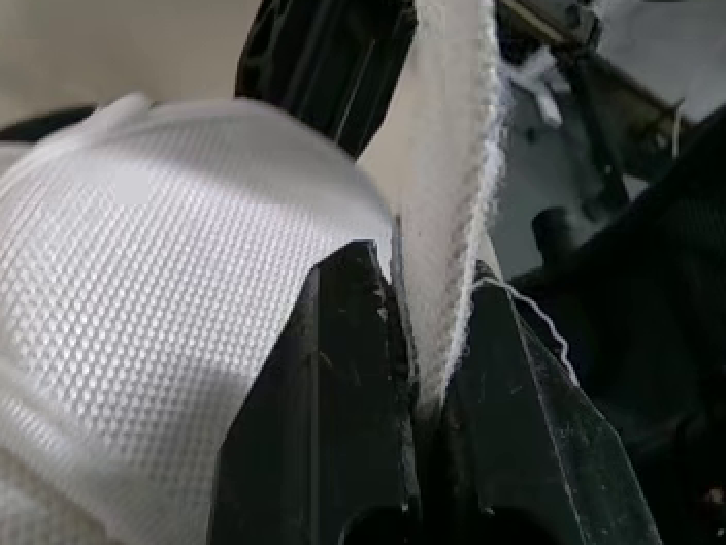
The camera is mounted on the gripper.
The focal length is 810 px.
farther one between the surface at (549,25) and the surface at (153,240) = surface at (549,25)
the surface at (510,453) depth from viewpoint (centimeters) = 6.3
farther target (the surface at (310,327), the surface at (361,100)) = surface at (361,100)
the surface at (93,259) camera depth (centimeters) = 9.7
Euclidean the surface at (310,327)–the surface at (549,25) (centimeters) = 12.8
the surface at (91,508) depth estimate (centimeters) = 7.9
